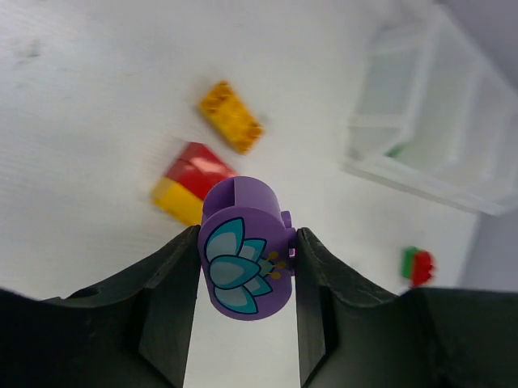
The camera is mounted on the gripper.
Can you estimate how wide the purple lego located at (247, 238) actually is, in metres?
0.037 metres
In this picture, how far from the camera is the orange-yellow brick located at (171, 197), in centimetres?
24.4 centimetres
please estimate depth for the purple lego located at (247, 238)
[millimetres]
128 millimetres
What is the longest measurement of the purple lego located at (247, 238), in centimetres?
6.5 centimetres
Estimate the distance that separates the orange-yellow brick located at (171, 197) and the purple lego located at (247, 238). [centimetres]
13.2 centimetres
